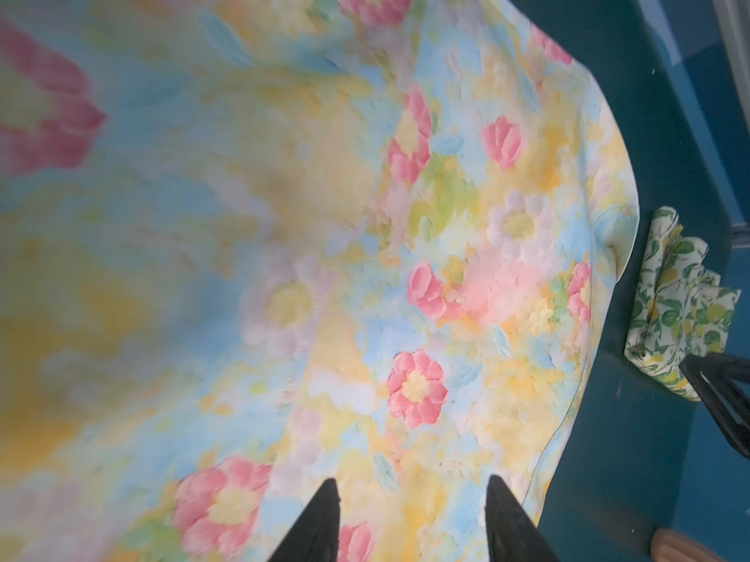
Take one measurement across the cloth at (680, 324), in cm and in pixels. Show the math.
Physical size ~ 17.9 cm
Opposite edges: (667, 387), (699, 238)
Size in the image = sqrt((699 - 667)**2 + (387 - 238)**2) = 152 px
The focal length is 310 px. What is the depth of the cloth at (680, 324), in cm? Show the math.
Distance = focal length * physical size / size in the image = 310 * 17.9 / 152 = 36.5 cm
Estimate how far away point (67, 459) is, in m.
0.116
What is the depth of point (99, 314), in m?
0.119
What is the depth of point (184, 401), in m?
0.140
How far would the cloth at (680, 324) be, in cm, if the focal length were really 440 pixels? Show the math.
Distance = focal length * physical size / size in the image = 440 * 17.9 / 152 = 51.8 cm
